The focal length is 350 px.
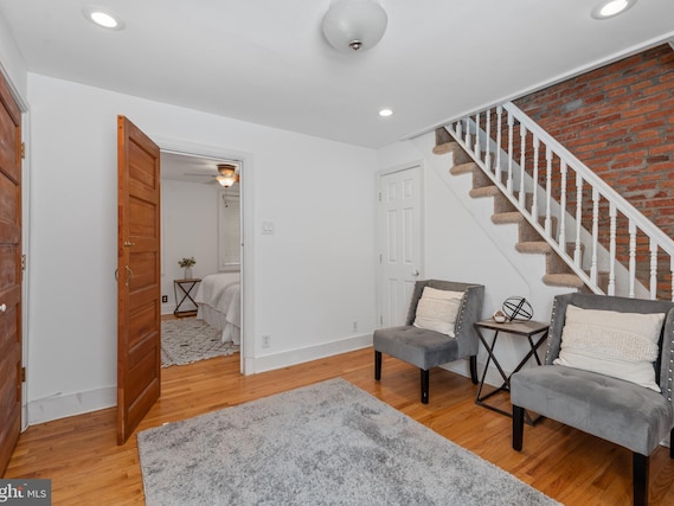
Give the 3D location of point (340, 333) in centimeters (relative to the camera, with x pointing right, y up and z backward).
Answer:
(5, -93, -401)

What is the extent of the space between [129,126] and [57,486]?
2095 millimetres

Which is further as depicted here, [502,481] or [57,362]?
[57,362]

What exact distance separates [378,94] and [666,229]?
245cm

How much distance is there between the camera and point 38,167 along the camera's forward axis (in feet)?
8.21

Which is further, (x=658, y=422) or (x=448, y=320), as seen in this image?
(x=448, y=320)

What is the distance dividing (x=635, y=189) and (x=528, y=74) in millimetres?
1356

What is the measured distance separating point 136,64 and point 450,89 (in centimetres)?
220

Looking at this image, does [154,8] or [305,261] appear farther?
[305,261]

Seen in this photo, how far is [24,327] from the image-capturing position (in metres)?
2.43

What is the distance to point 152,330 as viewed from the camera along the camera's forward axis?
2.79 meters

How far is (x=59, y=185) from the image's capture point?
2.56 meters

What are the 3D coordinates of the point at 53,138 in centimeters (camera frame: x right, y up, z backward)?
(-202, 82, -255)

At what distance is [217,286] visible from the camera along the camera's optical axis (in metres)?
4.89

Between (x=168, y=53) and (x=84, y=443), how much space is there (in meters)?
2.48

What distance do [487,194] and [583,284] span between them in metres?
1.03

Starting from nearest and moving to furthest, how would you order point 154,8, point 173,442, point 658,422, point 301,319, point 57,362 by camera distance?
point 658,422 < point 154,8 < point 173,442 < point 57,362 < point 301,319

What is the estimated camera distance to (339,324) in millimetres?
4001

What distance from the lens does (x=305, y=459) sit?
196 cm

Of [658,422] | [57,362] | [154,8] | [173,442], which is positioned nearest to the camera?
[658,422]

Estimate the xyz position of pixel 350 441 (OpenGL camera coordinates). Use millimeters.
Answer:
(82, -1153, -2121)

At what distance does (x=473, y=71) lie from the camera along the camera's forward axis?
2.36m

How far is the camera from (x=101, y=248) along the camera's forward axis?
270 centimetres
